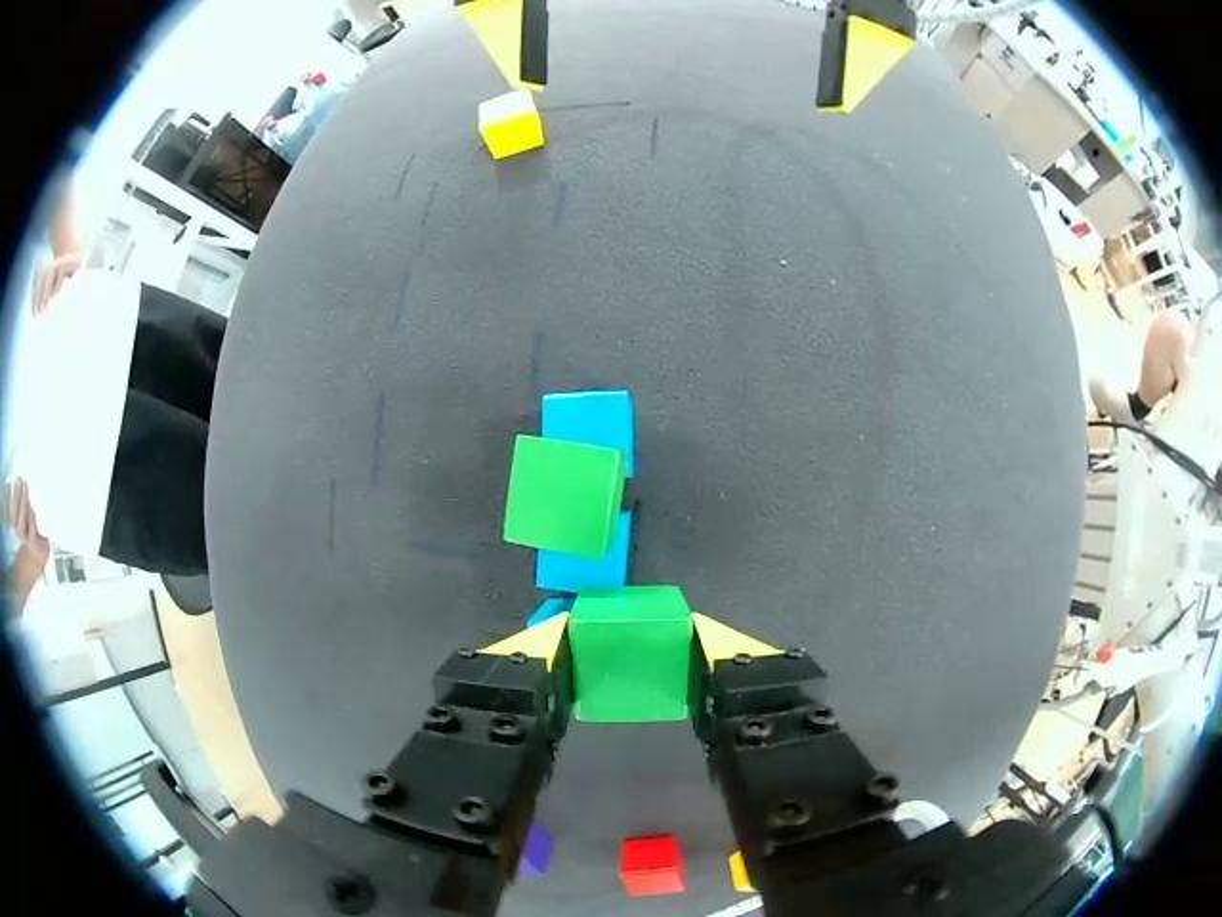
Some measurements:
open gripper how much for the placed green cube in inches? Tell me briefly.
1.2 inches wide.
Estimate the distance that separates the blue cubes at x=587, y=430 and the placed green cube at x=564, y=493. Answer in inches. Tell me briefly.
It comes to 1.4 inches.
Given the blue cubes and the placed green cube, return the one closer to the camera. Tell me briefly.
The closer one is the placed green cube.
